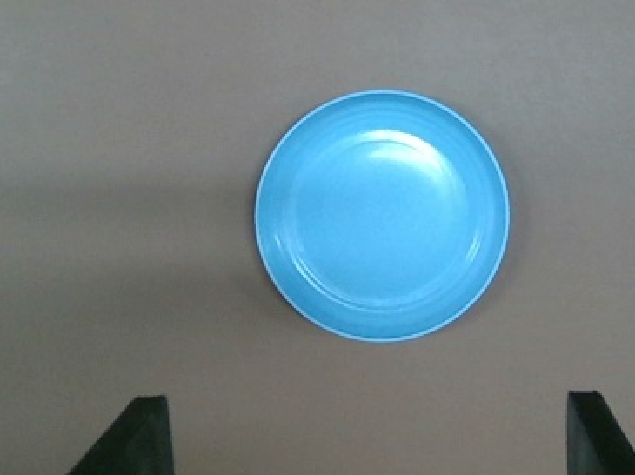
forward TCP travel left to the blue plate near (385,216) (centimeters) = 37.6
